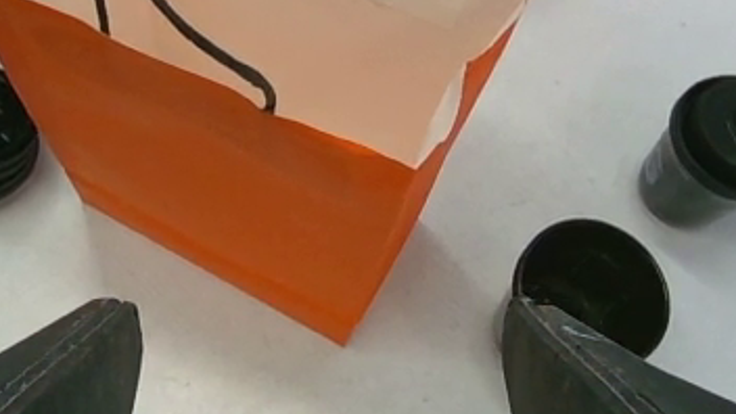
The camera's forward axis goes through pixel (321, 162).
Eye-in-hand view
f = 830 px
### Give the cup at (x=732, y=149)'s coordinates in the camera frame, in cm, with axes x right, y down, z forward.
(25.7, -0.8, 51.1)

